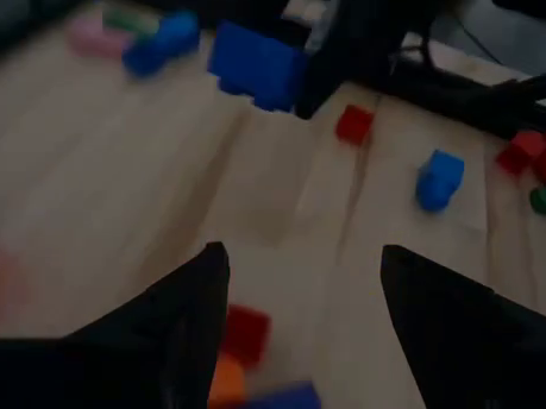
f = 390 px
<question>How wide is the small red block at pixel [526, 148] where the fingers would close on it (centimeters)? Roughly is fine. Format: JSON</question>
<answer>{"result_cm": 3}</answer>
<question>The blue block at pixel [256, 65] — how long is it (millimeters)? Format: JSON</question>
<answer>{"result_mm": 35}</answer>
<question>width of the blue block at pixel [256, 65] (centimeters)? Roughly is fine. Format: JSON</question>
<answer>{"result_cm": 2}</answer>
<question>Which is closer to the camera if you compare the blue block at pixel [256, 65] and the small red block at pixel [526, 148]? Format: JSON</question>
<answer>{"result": "blue block"}</answer>
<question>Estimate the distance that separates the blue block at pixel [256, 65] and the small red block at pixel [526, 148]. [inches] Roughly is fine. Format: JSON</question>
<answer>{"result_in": 16}</answer>
